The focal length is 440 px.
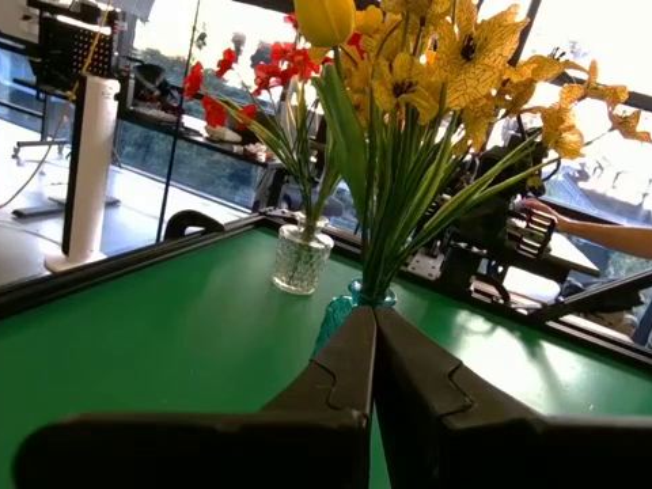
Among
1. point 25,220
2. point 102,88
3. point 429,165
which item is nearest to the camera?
point 429,165

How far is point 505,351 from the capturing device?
0.60 m

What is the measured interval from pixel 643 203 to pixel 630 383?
3182mm

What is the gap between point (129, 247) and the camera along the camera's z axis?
2.59m

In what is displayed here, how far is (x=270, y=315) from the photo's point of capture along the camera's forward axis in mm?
513

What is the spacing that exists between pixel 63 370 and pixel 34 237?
2500 mm

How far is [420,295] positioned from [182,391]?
17.84 inches

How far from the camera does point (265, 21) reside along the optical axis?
3.40m

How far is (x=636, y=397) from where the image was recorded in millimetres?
584

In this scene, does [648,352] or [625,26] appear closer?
[648,352]

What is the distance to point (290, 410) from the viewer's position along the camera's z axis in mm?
59

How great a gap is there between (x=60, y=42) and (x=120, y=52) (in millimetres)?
273

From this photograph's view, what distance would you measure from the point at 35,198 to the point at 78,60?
1.16 metres

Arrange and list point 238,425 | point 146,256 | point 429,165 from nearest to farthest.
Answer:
point 238,425 < point 429,165 < point 146,256

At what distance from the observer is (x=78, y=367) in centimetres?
34.4

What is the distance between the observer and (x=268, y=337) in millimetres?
467

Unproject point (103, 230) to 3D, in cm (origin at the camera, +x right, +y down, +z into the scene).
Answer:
(-136.0, -8.6, 271.3)

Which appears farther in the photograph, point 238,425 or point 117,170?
point 117,170

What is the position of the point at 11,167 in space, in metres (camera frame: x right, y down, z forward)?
(-2.331, -0.568, 3.284)

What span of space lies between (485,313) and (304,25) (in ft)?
1.95

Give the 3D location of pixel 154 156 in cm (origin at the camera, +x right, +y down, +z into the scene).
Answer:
(-141.2, -72.0, 364.7)

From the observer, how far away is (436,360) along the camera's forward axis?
2.90 inches

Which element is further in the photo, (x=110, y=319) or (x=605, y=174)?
(x=605, y=174)
